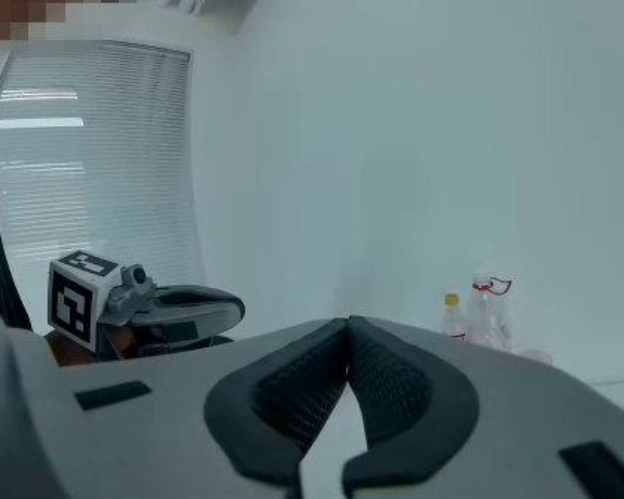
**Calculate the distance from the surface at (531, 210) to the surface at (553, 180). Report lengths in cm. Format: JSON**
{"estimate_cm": 5.9}

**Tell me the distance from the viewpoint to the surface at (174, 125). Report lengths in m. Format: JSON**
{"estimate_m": 0.937}

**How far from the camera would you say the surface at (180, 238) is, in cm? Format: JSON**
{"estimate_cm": 104.9}

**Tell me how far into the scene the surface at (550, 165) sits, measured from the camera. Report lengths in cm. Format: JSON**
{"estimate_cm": 20.2}

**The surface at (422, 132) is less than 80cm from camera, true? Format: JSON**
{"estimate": true}

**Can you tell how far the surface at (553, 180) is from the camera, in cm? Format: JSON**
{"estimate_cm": 20.6}

